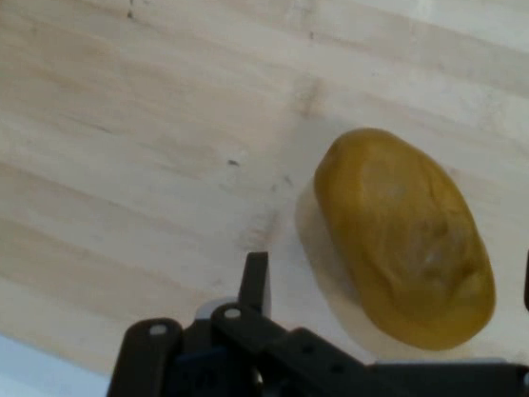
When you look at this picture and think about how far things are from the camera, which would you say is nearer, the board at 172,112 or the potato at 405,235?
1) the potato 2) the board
1
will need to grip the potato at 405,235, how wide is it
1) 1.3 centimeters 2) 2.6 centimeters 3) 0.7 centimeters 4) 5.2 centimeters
4
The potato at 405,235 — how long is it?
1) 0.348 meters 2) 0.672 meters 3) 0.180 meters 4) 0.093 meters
4
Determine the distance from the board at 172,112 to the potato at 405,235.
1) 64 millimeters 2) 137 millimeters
2
